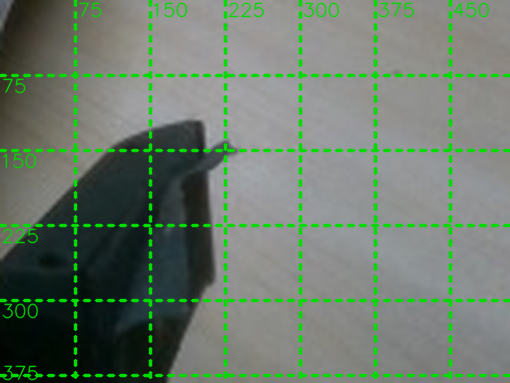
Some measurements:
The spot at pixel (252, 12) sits 6.6 inches from the camera.
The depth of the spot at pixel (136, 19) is 6.8 inches.
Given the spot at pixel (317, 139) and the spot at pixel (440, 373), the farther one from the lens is the spot at pixel (317, 139).
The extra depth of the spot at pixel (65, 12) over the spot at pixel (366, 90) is 1.0 inches.
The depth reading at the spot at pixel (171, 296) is 3.4 inches.
